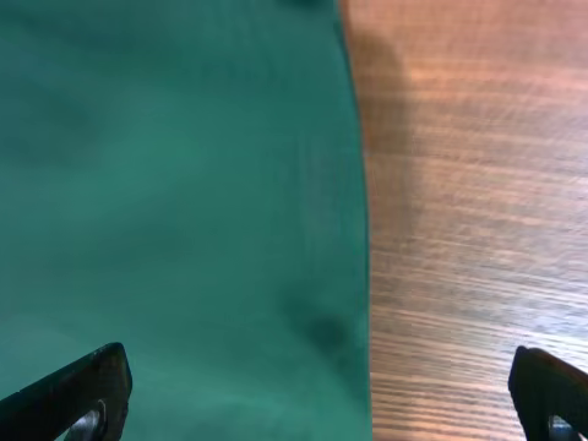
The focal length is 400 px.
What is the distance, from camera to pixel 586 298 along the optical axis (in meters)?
0.15

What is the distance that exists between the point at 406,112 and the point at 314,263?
7.0 centimetres

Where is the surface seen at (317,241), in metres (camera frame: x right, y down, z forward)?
(0.010, 0.009, 0.162)

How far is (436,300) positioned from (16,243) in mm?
187

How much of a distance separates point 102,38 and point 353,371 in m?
0.17

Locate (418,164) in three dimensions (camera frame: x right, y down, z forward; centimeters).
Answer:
(4.7, -2.1, 14.6)

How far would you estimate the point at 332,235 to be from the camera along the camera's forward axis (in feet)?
0.53

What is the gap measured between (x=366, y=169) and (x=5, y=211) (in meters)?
0.16

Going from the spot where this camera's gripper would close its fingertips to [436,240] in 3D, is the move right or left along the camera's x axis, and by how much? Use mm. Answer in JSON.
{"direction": "right", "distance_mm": 48}

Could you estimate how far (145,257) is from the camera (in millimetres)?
179

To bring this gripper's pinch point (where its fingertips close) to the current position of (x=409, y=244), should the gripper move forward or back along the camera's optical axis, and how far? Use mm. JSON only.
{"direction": "forward", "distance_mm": 61}

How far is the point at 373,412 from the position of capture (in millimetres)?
182

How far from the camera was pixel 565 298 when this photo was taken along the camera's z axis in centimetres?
15.0

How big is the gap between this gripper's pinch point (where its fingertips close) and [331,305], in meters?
0.08

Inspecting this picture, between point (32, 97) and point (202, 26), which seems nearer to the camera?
point (202, 26)

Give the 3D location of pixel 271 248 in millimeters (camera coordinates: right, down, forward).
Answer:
(-9, 11, 167)

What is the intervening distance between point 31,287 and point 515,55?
0.23 metres

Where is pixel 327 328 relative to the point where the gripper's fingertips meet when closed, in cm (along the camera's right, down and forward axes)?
(0.7, 1.3, 7.9)

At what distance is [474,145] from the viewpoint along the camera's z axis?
0.458ft

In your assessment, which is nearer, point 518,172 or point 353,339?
point 518,172

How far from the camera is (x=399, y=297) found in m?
0.16

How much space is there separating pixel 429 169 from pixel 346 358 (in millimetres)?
91

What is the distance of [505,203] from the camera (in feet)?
0.47

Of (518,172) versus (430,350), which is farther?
(430,350)

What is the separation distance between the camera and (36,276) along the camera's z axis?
0.19m
